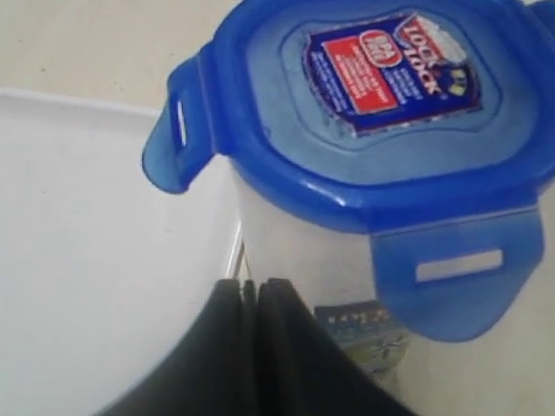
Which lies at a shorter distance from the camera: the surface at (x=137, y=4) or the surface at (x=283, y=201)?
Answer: the surface at (x=283, y=201)
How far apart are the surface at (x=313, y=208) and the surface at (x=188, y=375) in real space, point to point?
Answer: 50 mm
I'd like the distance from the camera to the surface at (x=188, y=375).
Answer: 78 mm
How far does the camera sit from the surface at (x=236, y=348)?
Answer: 87 mm
